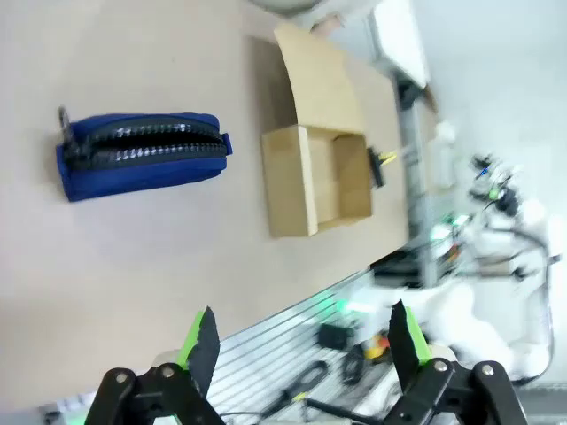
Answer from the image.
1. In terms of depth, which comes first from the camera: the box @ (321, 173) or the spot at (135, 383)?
The spot at (135, 383).
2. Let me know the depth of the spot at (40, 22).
0.9 ft.
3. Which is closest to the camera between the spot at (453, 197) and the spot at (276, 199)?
The spot at (276, 199).
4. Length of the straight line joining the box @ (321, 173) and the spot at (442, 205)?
6.0 ft.
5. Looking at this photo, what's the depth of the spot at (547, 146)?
7.6 ft.
